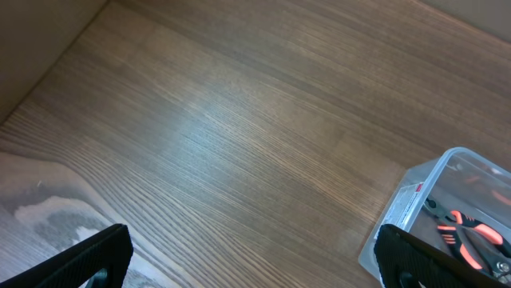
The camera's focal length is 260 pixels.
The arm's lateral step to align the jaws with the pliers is 283 mm to the right.
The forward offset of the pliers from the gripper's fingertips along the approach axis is 207 mm.
